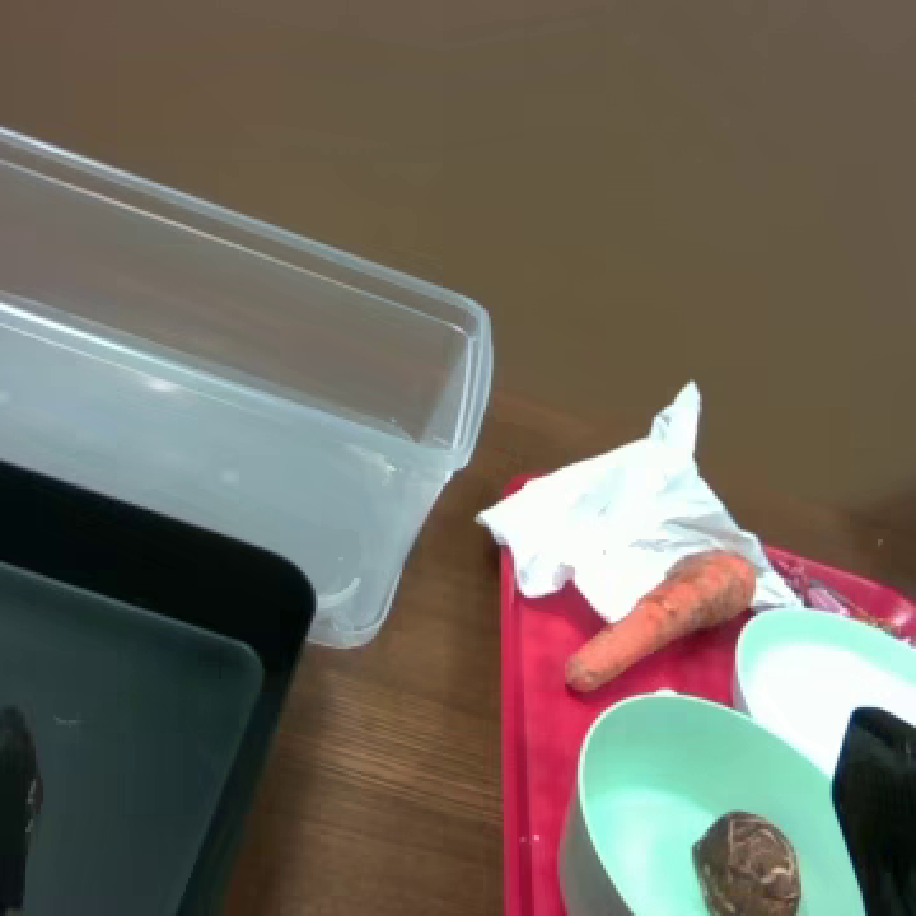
Operator: Before approaching the pale mint bowl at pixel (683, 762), how far must I move horizontally and vertically to be lined up?
A: right: 10 cm and up: 18 cm
B: right: 10 cm and down: 18 cm
C: left: 10 cm and up: 18 cm
D: left: 10 cm and down: 18 cm
Robot: B: right: 10 cm and down: 18 cm
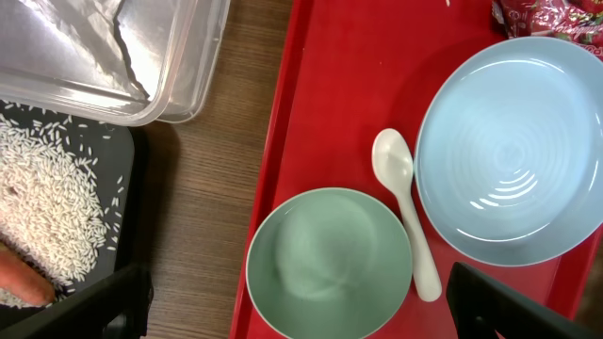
Operator: Before approaching the carrot, how far must I move horizontally and vertically to be lined up?
A: right: 21 cm and down: 11 cm
B: left: 21 cm and down: 11 cm
C: right: 21 cm and up: 11 cm
D: left: 21 cm and up: 11 cm
Robot: B: left: 21 cm and down: 11 cm
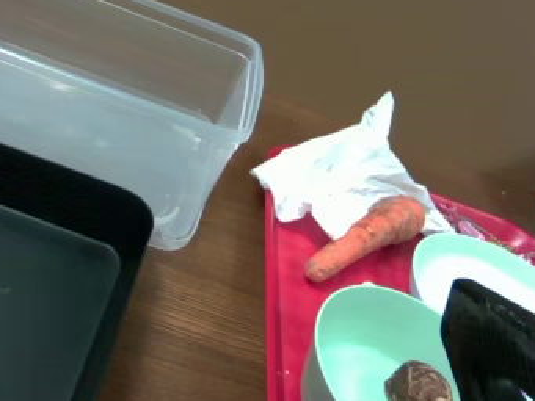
Operator: Before approaching the pale mint bowl at pixel (377, 326), how far must I move horizontally and vertically to be lined up?
A: right: 11 cm and up: 19 cm
B: left: 11 cm and up: 19 cm
C: left: 11 cm and down: 19 cm
D: right: 11 cm and down: 19 cm
Robot: D: right: 11 cm and down: 19 cm
